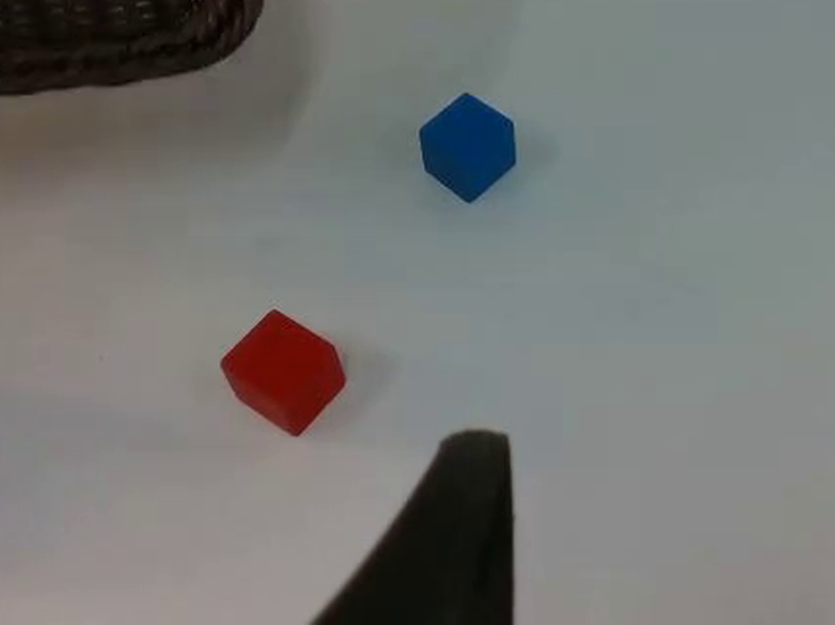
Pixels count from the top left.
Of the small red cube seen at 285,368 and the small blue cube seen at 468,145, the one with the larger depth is the small blue cube.
